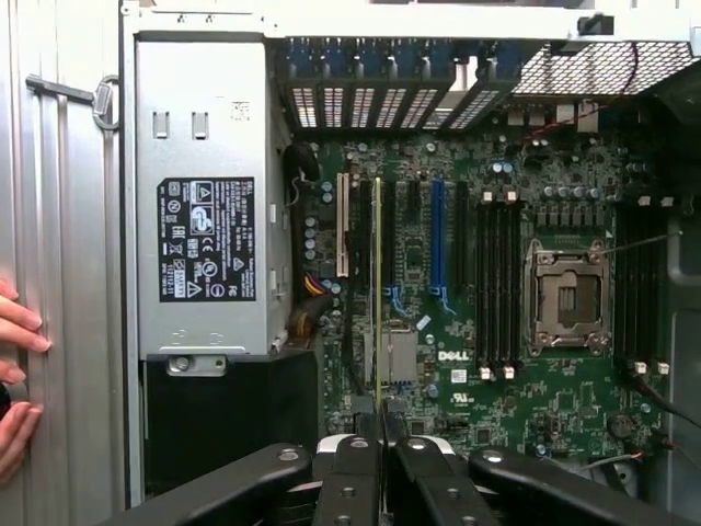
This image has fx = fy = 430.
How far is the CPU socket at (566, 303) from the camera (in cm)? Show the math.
Physical span ≈ 8.4 cm
Edge pixels: (566, 250), (566, 346)
Apparent span = 346 − 250 = 96 px
Depth = focal length × physical span ÷ apparent span = 430 × 8.4 ÷ 96 = 37.6 cm
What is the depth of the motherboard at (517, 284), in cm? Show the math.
Physical span ≈ 31.5 cm
Edge pixels: (305, 279), (662, 288)
Apparent span = √((662 − 305)² + (288 − 279)²) = 357 px
Depth = focal length × physical span ÷ apparent span = 430 × 31.5 ÷ 357 = 37.9 cm
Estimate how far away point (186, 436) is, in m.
0.23
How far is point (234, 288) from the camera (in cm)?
22.5
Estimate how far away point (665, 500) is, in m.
0.38
